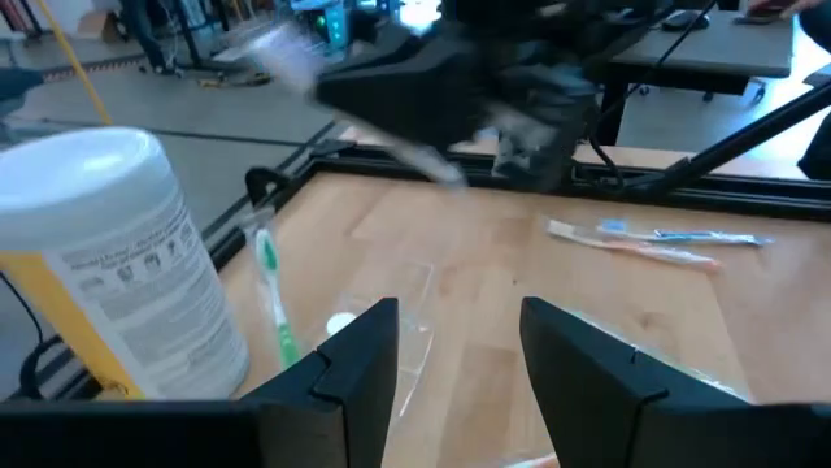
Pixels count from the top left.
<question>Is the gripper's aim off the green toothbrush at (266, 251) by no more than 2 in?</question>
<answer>no</answer>
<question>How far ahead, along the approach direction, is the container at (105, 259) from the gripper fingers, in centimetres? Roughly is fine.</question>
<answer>About 13 cm.</answer>
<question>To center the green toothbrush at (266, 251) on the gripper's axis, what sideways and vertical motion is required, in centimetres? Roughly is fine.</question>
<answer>The gripper should go 11 cm left and 5 cm down.</answer>
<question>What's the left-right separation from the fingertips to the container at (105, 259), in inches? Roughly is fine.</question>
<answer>Maybe 8 in left.</answer>
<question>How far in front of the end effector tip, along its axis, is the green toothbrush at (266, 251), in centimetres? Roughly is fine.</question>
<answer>16 cm or so.</answer>
